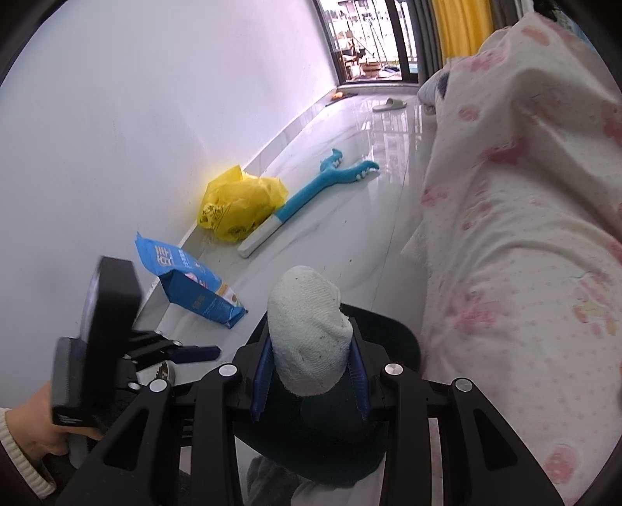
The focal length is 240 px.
Question: Camera distance of the white sock located at (306, 327)? Give it in centimeters. Roughly is fine. Spell it out.
Answer: nine centimetres

Question: How far would I have to move to get from the slipper located at (390, 104) to the white sock located at (306, 327) in a straight line? Give it in centimeters. Roughly is fine. Spell it out.
Answer: one hundred sixty-eight centimetres

Question: How far from the camera would you say the slipper located at (390, 104) is? Give it in centimeters. Roughly is fine. Spell it out.
Answer: one hundred twenty-seven centimetres

Question: Give the depth of point (320, 119) relative to the camera. Give it in centimeters. Roughly is fine. Spell it out.
Answer: one hundred forty-three centimetres

Question: Distance of point (220, 115) from the lens? Give it in centimeters. Roughly is fine. Spell it out.
Answer: eighty-three centimetres

Question: What is the depth value of point (189, 330)? Give it in centimeters. Roughly is fine. Spell it out.
Answer: seventy centimetres

Question: What's the depth to point (163, 135)? Give it in centimeters. Roughly is fine. Spell it out.
Answer: sixty-four centimetres

